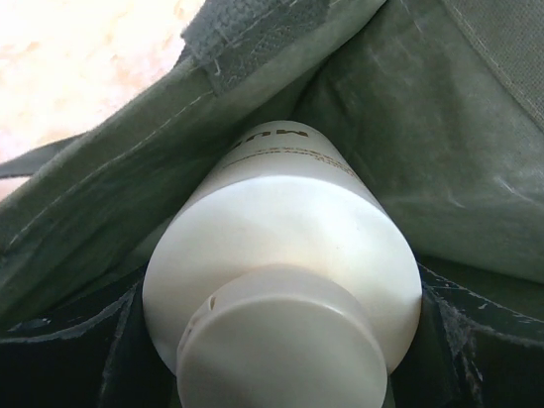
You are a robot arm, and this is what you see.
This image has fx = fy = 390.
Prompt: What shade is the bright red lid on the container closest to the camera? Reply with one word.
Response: White

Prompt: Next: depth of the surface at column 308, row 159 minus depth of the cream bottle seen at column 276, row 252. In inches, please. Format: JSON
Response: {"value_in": 0.9}

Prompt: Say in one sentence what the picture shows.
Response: A white bottle with a round cap is seen from the cap end, lying against dark green fabric that looks like an open bag.

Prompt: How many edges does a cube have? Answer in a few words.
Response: It has twelve edges.

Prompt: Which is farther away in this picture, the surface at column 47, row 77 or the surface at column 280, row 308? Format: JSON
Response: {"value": "surface at column 47, row 77"}

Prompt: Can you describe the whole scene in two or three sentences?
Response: A pale, off-white bottle points its round cap toward the camera, with some printed text visible near its far end. Around it are folds of dark green, stitched fabric, with a strap or strip of similar material near the top. A bright, pinkish surface shows in the upper left corner, and dark parts are visible at the lower left and right edges.

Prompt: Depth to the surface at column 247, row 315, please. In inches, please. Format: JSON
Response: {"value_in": 2.9}

